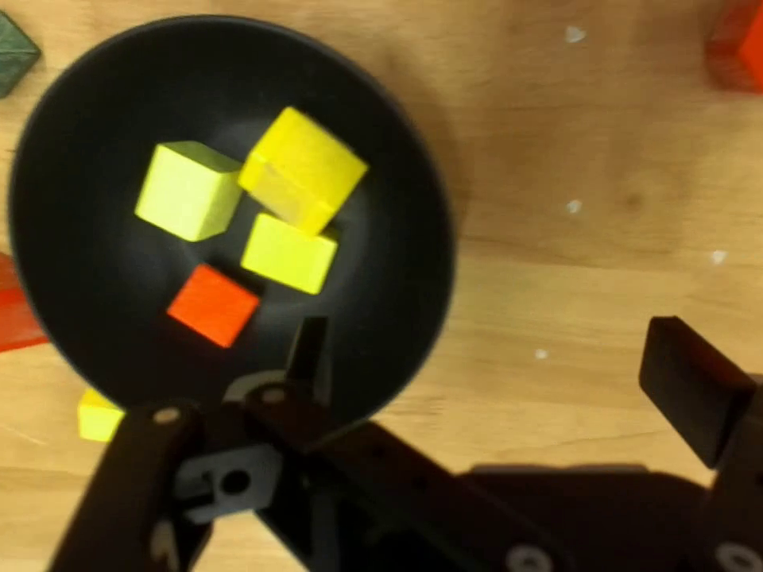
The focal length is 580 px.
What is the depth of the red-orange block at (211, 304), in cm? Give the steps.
True span: about 3.3 cm
Edge pixels: (183, 286), (243, 325)
Span in the image = sqrt((243 - 183)^2 + (325 - 286)^2) = 72 px
Distance = focal length * true span / span in the image = 580 * 3.3 / 72 = 26.6 cm
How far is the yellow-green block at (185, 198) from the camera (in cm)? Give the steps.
True span: about 4.1 cm
Edge pixels: (171, 232), (209, 147)
Span in the image = sqrt((209 - 171)^2 + (232 - 147)^2) = 93 px
Distance = focal length * true span / span in the image = 580 * 4.1 / 93 = 25.6 cm
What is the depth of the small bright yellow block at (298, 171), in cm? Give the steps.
True span: about 4.0 cm
Edge pixels: (259, 141), (342, 204)
Span in the image = sqrt((342 - 259)^2 + (204 - 141)^2) = 104 px
Distance = focal length * true span / span in the image = 580 * 4.0 / 104 = 22.3 cm
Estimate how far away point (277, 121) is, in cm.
22.9
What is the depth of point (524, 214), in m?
0.271
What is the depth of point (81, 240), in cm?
24.8
